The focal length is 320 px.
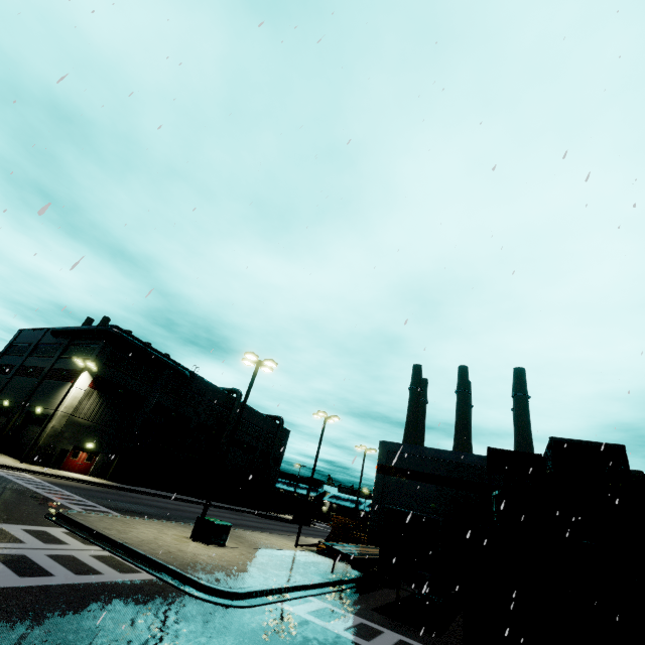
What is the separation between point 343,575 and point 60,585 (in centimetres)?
1467

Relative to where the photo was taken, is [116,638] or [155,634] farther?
[155,634]

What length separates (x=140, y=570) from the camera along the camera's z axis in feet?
34.7

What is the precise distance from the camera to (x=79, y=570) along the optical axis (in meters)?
9.16

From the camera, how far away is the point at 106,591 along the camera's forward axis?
8.34 metres

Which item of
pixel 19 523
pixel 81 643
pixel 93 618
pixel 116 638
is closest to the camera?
pixel 81 643

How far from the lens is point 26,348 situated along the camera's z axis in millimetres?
44125

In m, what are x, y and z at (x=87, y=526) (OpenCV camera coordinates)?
(-9.54, 8.28, 13.08)

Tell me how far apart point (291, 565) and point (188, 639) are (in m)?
11.3

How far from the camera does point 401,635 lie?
37.4 feet

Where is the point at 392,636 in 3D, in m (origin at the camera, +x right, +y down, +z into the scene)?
(2.39, 10.73, 11.02)

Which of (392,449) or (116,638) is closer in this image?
(116,638)

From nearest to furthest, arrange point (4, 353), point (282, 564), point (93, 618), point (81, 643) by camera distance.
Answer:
point (81, 643) → point (93, 618) → point (282, 564) → point (4, 353)

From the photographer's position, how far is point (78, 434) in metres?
33.1

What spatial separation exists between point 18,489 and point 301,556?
17021 millimetres

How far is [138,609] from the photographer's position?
7.84m

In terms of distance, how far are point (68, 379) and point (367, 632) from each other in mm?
37900

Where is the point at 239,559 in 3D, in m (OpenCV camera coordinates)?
(-3.79, 10.83, 14.72)

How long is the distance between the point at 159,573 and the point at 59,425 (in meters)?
29.3

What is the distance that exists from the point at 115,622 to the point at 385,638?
848 centimetres

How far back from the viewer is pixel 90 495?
76.9 ft

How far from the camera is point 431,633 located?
41.8 ft

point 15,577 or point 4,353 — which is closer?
point 15,577
